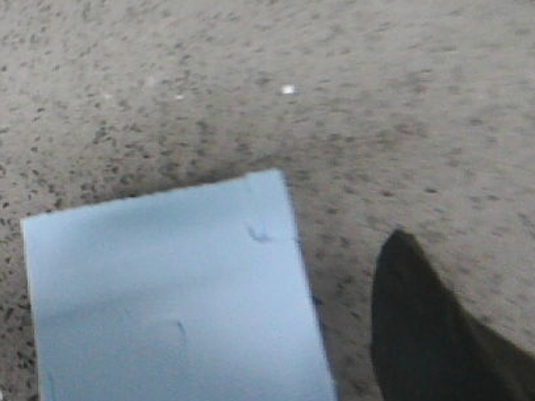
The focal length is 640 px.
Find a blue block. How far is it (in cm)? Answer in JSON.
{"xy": [186, 383], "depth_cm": 13.2}
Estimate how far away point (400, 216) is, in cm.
20.1
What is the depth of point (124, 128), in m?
0.21
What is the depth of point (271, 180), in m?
0.14
